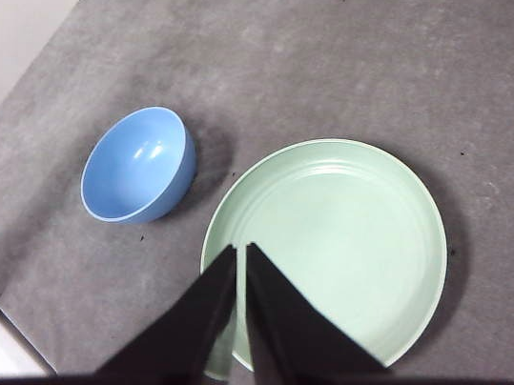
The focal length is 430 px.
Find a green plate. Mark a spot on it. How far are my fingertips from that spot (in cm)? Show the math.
Where the fingertips would meet: at (242, 258), depth ~ 12.3 cm
Green plate: at (346, 233), depth ~ 36.0 cm
Forward = object depth - fingertip depth = 36.0 - 12.3 = 23.7 cm
Right of the fingertips ~ 8.9 cm
Down from the fingertips ~ 3.6 cm
Straight-line distance = sqrt(forward**2 + right**2 + down**2) = sqrt(23.7**2 + 8.9**2 + 3.6**2) = 25.6 cm
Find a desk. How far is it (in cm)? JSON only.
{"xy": [327, 33], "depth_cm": 48.5}
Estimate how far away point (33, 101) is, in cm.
72.8
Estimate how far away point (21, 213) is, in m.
0.588
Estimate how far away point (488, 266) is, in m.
0.302
